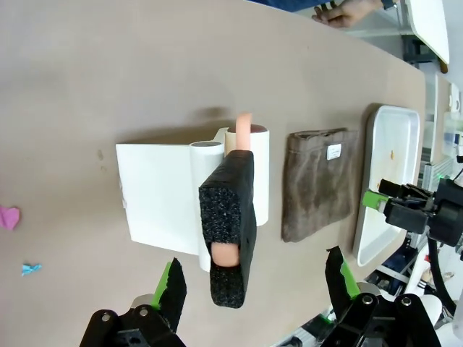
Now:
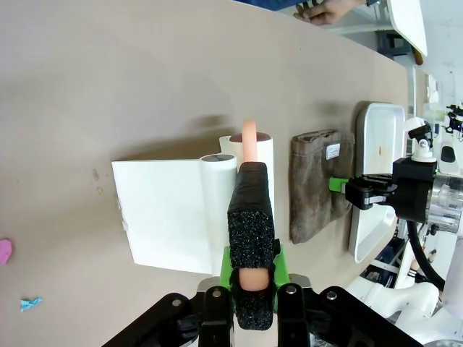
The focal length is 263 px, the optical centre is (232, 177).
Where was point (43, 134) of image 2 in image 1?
[56, 116]
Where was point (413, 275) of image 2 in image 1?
[423, 287]
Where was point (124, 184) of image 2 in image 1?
[125, 165]
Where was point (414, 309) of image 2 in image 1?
hidden
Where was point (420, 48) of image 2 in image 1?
[442, 54]
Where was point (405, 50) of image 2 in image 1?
[430, 58]
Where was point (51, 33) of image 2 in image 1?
[66, 27]
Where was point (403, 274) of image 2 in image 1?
[412, 284]
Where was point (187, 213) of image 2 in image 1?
[180, 196]
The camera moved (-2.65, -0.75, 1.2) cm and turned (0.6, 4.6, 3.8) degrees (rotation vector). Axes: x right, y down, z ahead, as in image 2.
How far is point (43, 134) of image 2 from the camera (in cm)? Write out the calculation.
In image 1: (56, 116)
Lens distortion: too large to triangulate
Depth: about 17.1 cm
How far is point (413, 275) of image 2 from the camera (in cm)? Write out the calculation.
In image 1: (423, 287)
Lens distortion: too large to triangulate
Depth: about 196.3 cm
